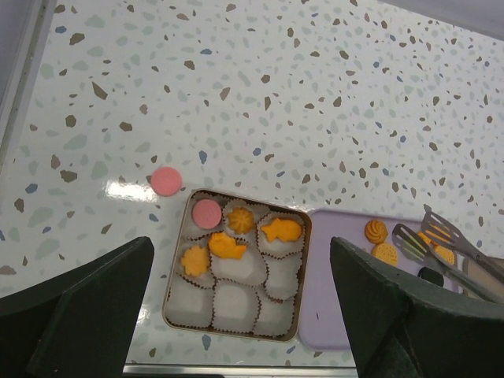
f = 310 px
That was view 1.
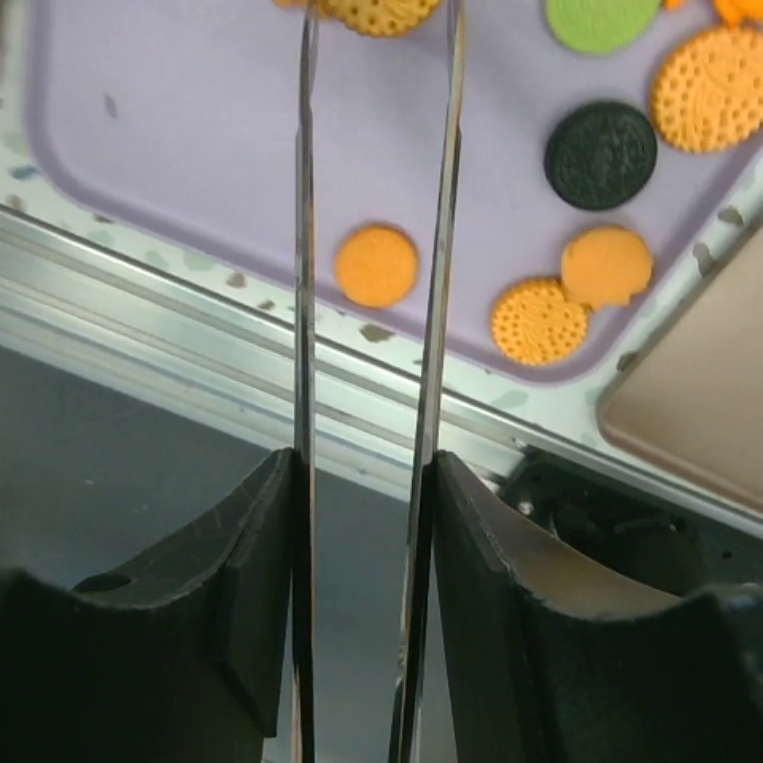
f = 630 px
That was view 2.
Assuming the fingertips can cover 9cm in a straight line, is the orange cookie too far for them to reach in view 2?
Yes.
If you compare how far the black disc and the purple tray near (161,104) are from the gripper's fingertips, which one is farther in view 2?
purple tray
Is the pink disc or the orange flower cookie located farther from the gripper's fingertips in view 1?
orange flower cookie
